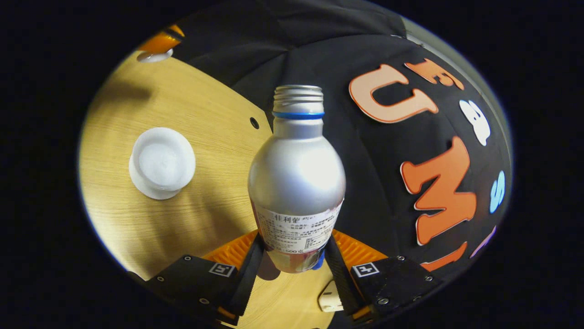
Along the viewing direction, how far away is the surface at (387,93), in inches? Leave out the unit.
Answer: 15
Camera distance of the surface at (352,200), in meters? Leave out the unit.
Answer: 0.45
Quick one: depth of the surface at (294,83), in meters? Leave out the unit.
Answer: 0.55
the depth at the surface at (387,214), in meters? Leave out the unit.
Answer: 0.39
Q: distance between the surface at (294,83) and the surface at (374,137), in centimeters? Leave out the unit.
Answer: 42
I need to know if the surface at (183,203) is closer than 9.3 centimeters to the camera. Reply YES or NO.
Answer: NO
